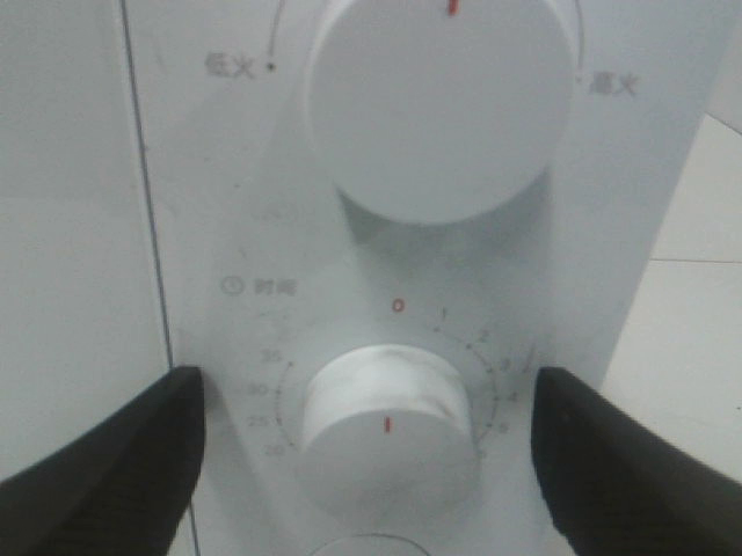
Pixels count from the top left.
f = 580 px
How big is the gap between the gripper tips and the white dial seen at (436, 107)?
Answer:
0.067 metres
